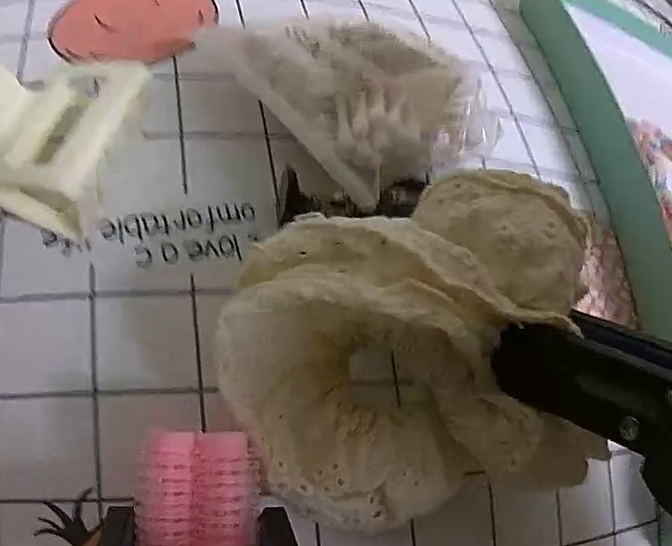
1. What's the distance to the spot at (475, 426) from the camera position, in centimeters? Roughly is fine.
14 centimeters.
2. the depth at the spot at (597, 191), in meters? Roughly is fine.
0.25 meters.
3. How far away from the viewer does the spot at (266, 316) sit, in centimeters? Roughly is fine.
13 centimeters.
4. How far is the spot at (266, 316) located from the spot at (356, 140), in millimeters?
75 millimeters.
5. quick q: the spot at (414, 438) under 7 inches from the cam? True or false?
True.
